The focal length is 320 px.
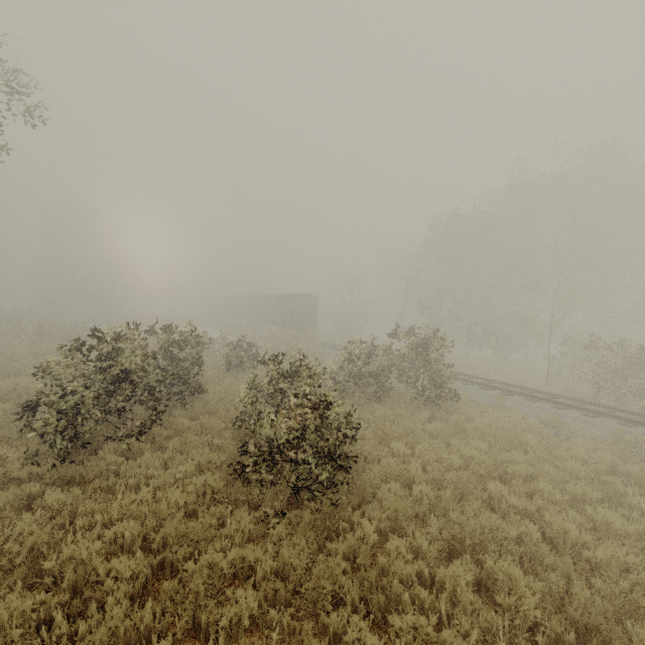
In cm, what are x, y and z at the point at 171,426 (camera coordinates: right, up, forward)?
(-430, -298, 920)

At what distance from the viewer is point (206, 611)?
12.5 ft

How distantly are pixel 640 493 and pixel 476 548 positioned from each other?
5656 millimetres

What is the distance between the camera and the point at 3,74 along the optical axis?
28.0 ft

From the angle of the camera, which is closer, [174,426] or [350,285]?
[174,426]

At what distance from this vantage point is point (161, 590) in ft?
13.7

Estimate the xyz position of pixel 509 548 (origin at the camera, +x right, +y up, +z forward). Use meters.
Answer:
(2.93, -3.54, 5.05)

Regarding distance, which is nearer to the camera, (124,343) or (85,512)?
(85,512)

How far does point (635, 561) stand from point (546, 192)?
27625mm

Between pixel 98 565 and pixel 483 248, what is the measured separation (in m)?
28.7

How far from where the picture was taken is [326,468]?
6004 millimetres

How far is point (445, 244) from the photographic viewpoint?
2555 cm

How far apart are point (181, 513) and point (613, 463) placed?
35.0ft

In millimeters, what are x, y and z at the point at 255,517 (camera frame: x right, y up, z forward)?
(-1243, -3616, 5980)

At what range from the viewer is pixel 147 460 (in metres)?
6.93

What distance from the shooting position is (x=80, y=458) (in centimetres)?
720

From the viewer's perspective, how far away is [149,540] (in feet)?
16.8

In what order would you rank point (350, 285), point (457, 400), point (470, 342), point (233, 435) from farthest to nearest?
point (350, 285), point (470, 342), point (457, 400), point (233, 435)

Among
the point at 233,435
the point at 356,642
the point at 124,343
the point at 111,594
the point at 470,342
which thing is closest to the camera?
the point at 356,642

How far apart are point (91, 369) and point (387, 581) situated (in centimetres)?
735
